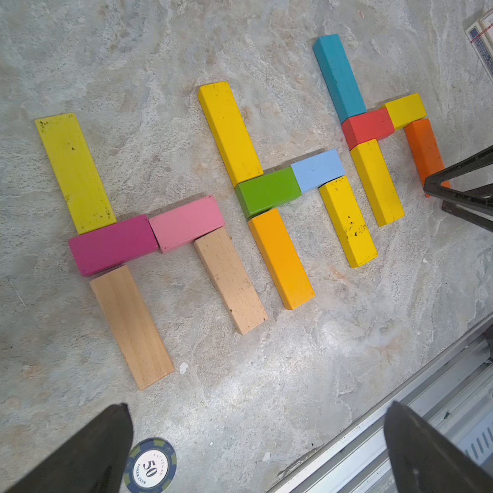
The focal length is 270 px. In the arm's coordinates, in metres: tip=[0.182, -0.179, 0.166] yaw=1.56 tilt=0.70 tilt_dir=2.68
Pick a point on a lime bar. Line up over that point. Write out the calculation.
Lime bar: pixel (74, 170)
Where the gripper would land: (198, 347)
Gap right in the picture: about -0.101 m
Gap up in the picture: about 0.135 m
Picture right, in the arm's axes = (cos(yaw), sin(yaw)) = (cos(1.56), sin(1.56)) = (0.011, 1.000)
Picture up, in the arm's axes = (-sin(yaw), cos(yaw)) = (-1.000, 0.011)
Move = gap right * picture right + gap up * picture up = -0.101 * (0.011, 1.000) + 0.135 * (-1.000, 0.011) = (-0.136, -0.100) m
Target = tip + move = (0.182, -0.179) + (-0.136, -0.100) = (0.046, -0.279) m
Length of the move = sqrt((-0.136)^2 + (-0.100)^2) = 0.169 m
Lined up already (within 0.02 m)? 0.169 >= 0.02, so no
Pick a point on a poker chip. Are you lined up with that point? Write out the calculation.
Poker chip: pixel (150, 465)
Where the gripper would land: (198, 347)
Gap right in the picture: about -0.034 m
Gap up in the picture: about -0.083 m
Picture right, in the arm's axes = (cos(yaw), sin(yaw)) = (cos(1.56), sin(1.56)) = (0.011, 1.000)
Picture up, in the arm's axes = (-sin(yaw), cos(yaw)) = (-1.000, 0.011)
Move = gap right * picture right + gap up * picture up = -0.034 * (0.011, 1.000) + (-0.083) * (-1.000, 0.011) = (0.083, -0.035) m
Target = tip + move = (0.182, -0.179) + (0.083, -0.035) = (0.265, -0.214) m
Length of the move = sqrt(0.083^2 + (-0.035)^2) = 0.090 m
Lined up (within 0.02 m)? 0.090 >= 0.02, so no
